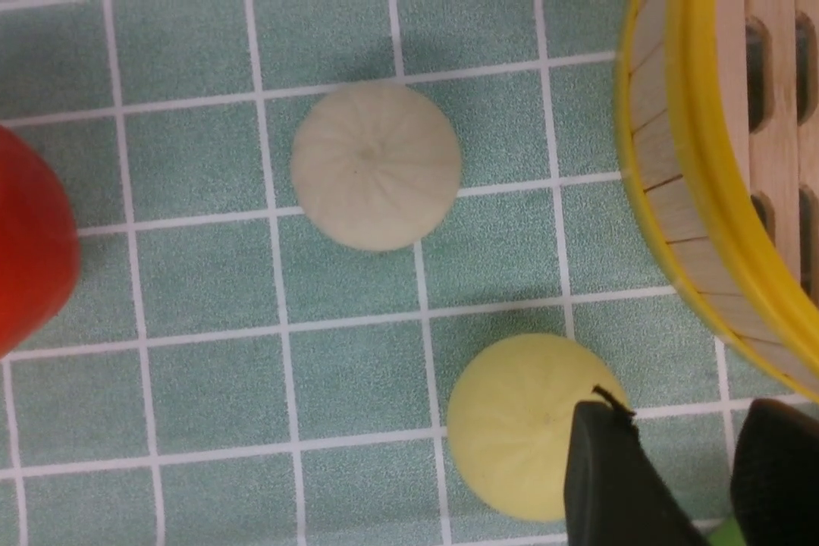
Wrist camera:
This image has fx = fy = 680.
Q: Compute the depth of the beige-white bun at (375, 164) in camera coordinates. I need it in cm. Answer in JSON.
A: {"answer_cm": 19.0}
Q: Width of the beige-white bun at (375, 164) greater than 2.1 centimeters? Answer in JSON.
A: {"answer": true}
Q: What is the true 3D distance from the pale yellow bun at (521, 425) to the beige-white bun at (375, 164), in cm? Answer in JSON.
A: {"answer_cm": 8.2}
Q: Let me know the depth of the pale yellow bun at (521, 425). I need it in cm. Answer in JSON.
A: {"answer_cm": 18.7}
